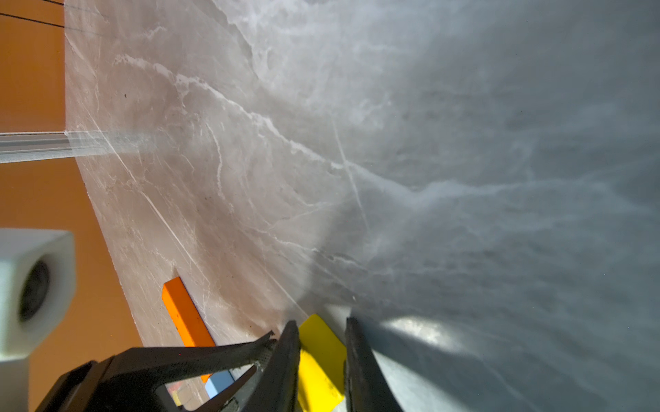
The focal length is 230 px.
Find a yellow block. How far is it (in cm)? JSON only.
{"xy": [321, 348], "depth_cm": 9.9}
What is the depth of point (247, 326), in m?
0.160
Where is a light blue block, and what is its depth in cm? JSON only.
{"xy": [221, 379], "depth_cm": 19.3}
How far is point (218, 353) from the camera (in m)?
0.120
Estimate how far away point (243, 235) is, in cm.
13.5
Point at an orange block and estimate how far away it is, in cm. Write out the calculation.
Position in the image: (193, 332)
Endpoints: (174, 322), (197, 310)
Apparent size = √((197 − 174)² + (322 − 310)²) = 26 px
Actual size ≈ 2.4 cm
Depth = focal length × actual size ÷ apparent size = 230 × 2.4 ÷ 26 = 21.2 cm
